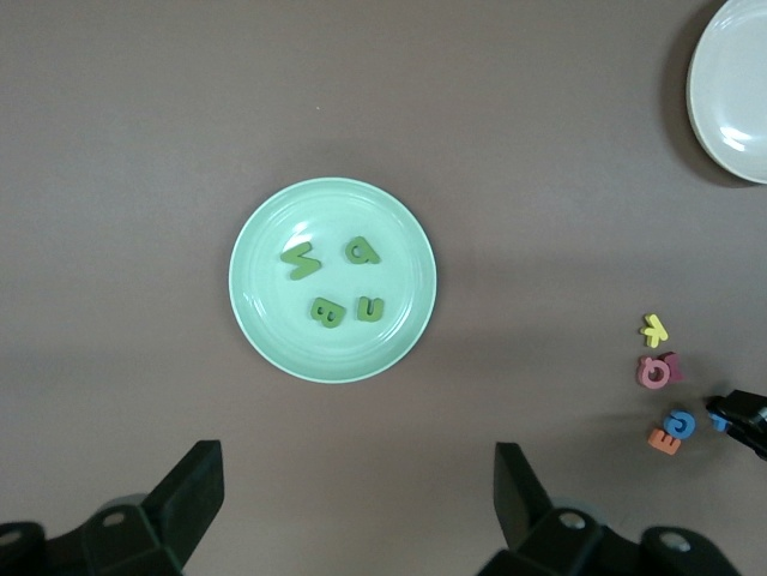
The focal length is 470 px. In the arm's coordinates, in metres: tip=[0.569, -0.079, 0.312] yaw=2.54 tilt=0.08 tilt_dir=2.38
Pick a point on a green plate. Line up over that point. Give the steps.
Green plate: at (333, 269)
Spot straight below the gripper: (352, 323)
Offset right in the picture ≈ -0.018 m
Offset up in the picture ≈ 0.056 m
Picture right, in the arm's axes = (cos(yaw), sin(yaw)) = (cos(2.54), sin(2.54)) = (-0.824, 0.566)
Picture up, in the arm's axes = (-sin(yaw), cos(yaw)) = (-0.566, -0.824)
Move = offset right × picture right + offset up × picture up = -0.018 × (-0.824, 0.566) + 0.056 × (-0.566, -0.824) = (-0.017, -0.056) m
New position = tip + move = (0.569, -0.079) + (-0.017, -0.056) = (0.552, -0.135) m
Length of the move = √((-0.017)² + (-0.056)²) = 0.059 m
Lined up before moving (within 0.02 m)? 0.059 ≥ 0.02, so no
